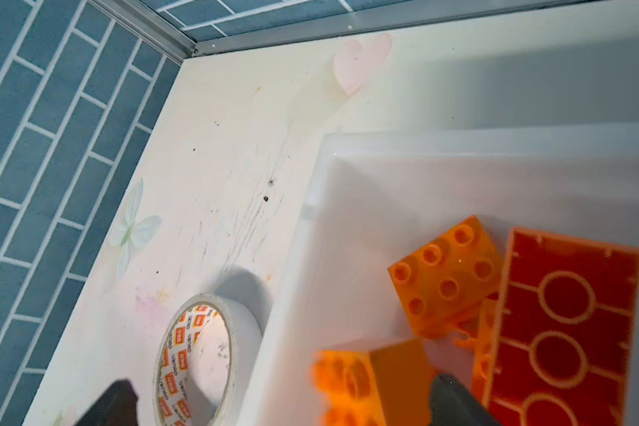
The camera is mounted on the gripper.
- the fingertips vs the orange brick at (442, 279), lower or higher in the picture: lower
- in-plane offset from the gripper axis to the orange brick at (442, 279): right by 74 mm, then down by 32 mm
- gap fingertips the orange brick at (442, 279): 109 mm
